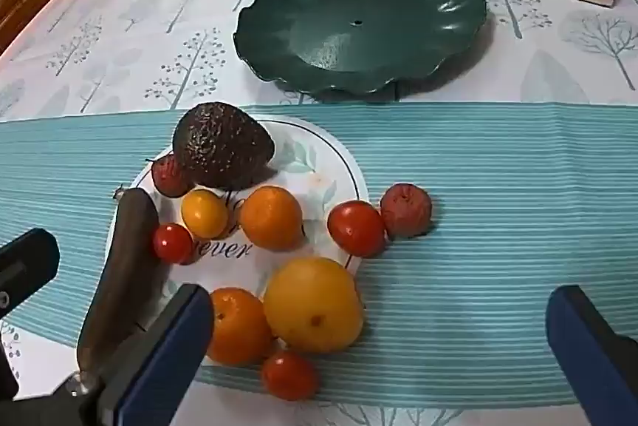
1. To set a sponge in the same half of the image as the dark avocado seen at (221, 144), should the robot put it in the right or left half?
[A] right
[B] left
B
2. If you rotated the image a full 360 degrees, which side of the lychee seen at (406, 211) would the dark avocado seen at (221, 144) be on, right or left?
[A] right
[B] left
B
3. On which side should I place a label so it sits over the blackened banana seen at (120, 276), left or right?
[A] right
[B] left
B
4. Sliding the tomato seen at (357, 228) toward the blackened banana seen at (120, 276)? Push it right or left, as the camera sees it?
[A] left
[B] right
A
